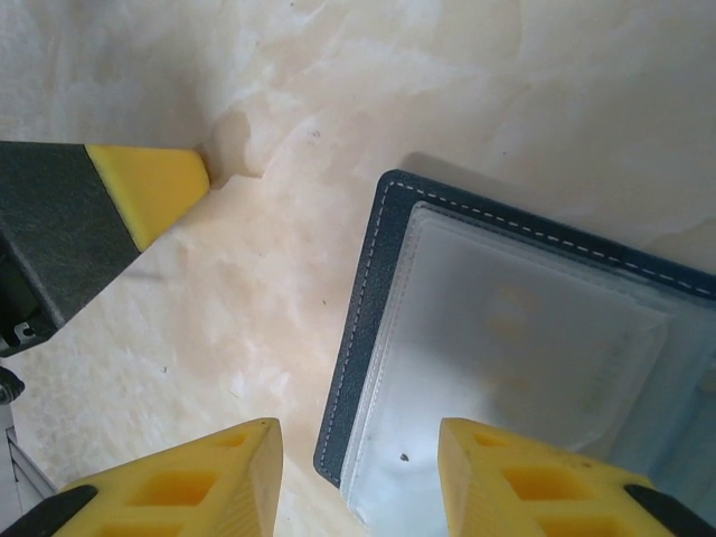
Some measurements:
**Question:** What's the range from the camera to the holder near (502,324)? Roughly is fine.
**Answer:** 96 mm

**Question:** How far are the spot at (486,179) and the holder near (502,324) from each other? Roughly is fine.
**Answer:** 34 mm

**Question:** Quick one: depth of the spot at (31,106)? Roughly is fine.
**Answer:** 308 mm

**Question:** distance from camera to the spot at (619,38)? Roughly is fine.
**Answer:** 82 mm

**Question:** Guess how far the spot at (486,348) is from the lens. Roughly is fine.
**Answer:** 99 mm

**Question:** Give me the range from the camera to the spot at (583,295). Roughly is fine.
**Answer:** 87 mm

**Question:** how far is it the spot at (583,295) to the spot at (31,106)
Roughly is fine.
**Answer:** 374 mm

